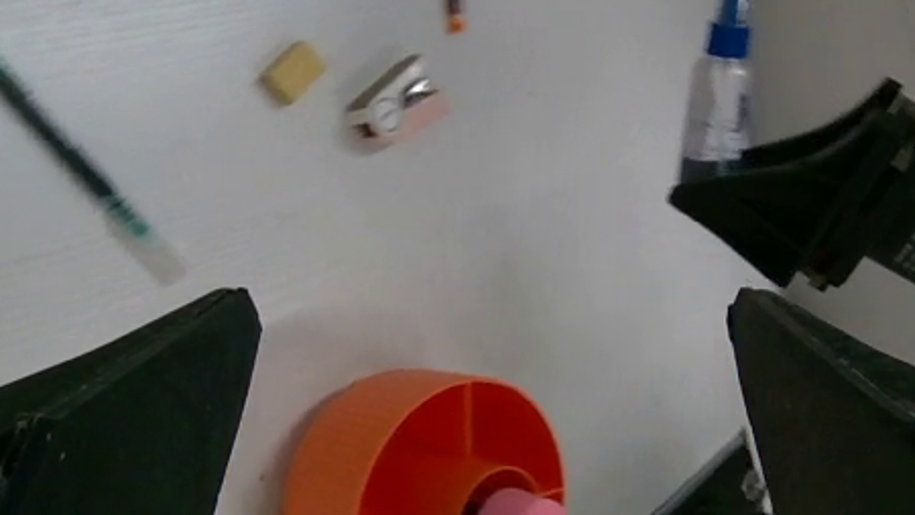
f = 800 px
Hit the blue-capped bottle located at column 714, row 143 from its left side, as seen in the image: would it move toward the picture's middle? no
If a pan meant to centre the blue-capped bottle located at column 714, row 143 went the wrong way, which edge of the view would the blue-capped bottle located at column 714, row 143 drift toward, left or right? right
